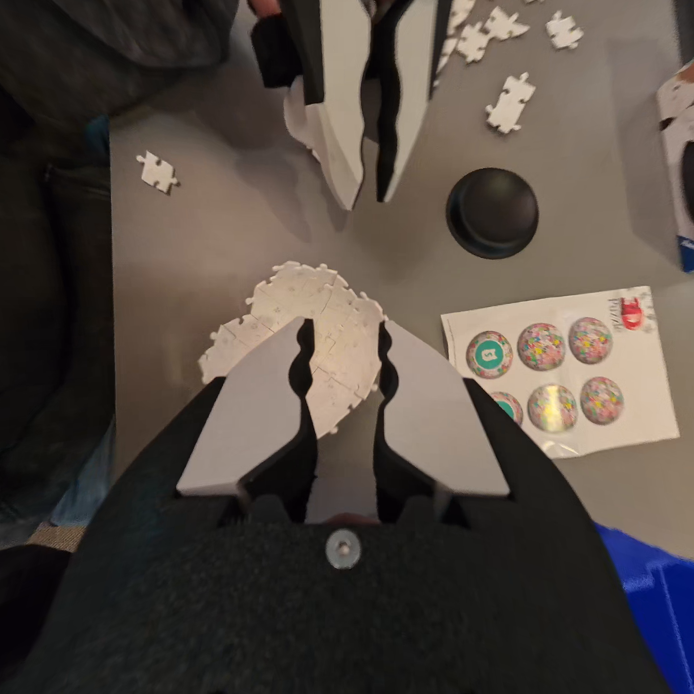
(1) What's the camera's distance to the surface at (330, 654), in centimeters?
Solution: around 3.9 centimeters
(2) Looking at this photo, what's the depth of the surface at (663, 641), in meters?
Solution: around 0.200 meters
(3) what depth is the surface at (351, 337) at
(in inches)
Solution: around 8.9 inches
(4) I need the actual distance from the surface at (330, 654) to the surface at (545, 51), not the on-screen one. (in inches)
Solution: around 18.8 inches
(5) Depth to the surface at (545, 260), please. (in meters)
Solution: around 0.286 meters
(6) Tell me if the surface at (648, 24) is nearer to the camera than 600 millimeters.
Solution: yes
